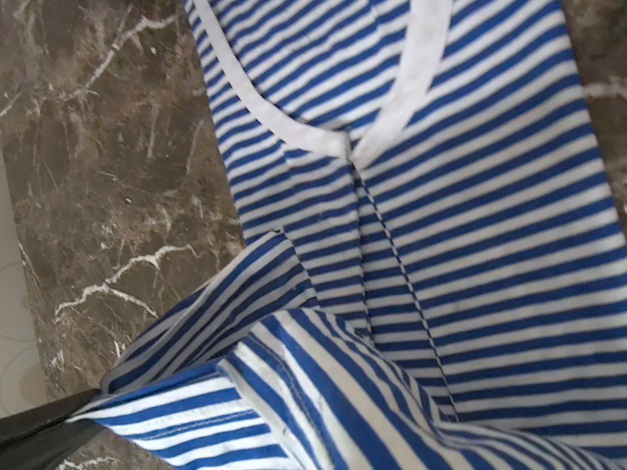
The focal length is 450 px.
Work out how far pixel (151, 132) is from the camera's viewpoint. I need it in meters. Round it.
~0.38 meters.
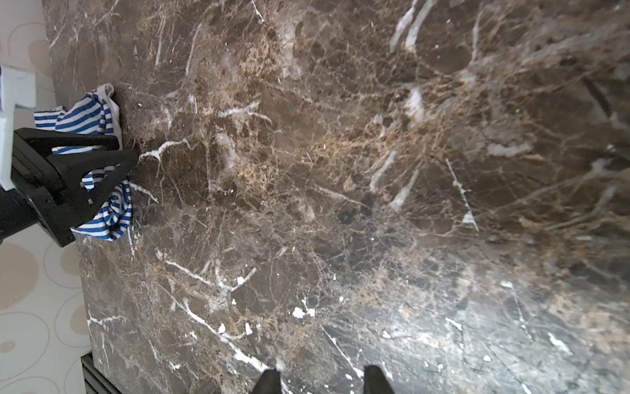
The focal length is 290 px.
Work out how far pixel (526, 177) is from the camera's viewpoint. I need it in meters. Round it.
~0.12 meters.
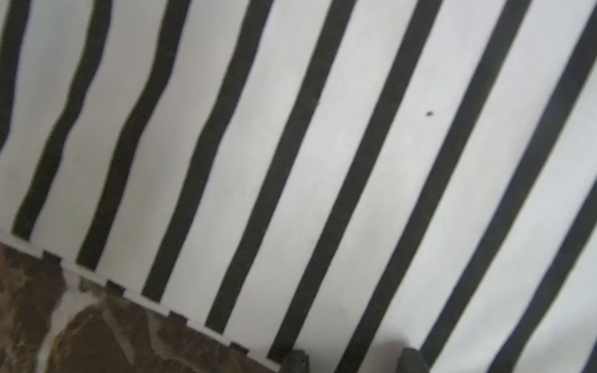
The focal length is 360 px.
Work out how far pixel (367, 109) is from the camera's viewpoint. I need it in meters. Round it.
~0.08 meters.
